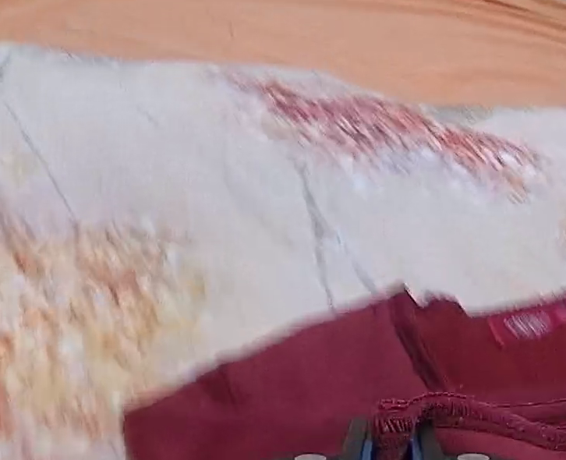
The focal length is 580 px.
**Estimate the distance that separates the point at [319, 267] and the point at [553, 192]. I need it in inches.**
7.7 in

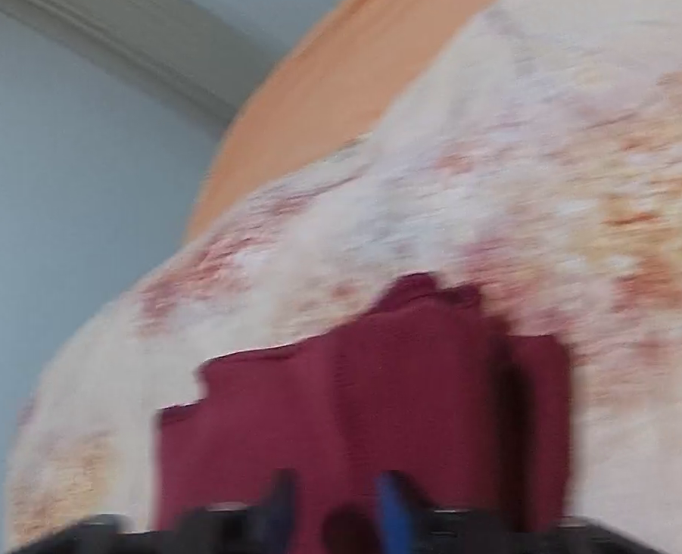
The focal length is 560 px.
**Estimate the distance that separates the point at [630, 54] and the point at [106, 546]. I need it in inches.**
10.4 in

